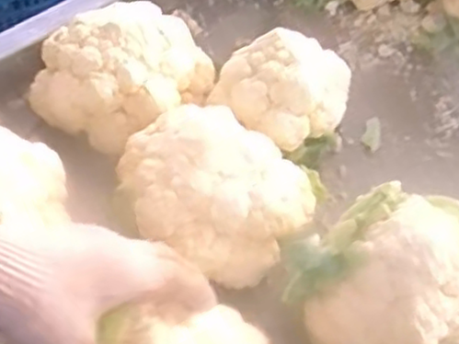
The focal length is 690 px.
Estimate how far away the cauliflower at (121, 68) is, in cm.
64.9
